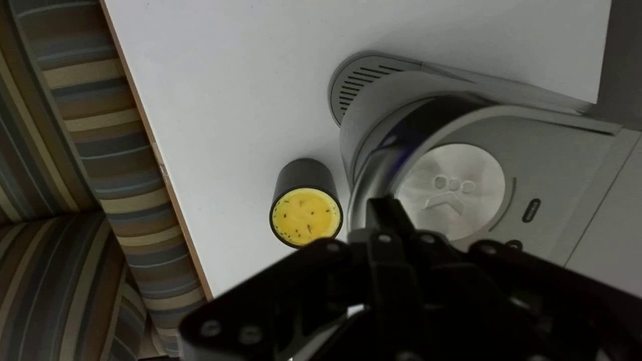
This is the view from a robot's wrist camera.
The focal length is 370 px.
### Distance from pixel column 31, row 129 to pixel column 426, row 233? Report lengths in cm. Reply in plain English.
The distance is about 88.2 centimeters.

### If I'm looking through this camera, how far away is pixel column 31, row 129? Report lengths in cm. Reply in plain English.
Roughly 74.4 centimeters from the viewpoint.

### What's the camera's distance to pixel column 181, row 64? Report lengths in cm. Reply in plain English.
46.7 centimeters from the camera.

### How far apart are pixel column 180, row 40 and pixel column 181, row 64 in real space, point to point? Report lengths in cm. Reply in plain English.
Approximately 2.8 centimeters.

